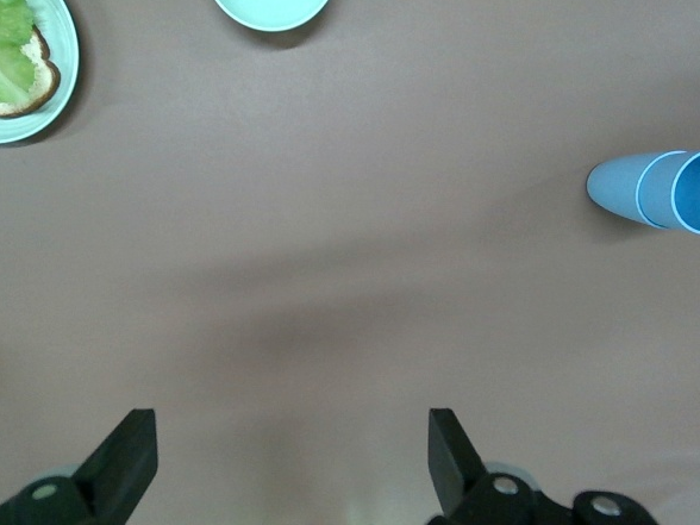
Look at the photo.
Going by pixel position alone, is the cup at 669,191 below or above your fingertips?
above
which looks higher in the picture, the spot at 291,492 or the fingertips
the fingertips
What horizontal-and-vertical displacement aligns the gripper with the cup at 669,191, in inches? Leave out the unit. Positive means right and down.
[12.9, -3.5]
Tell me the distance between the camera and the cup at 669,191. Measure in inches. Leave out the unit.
16.5
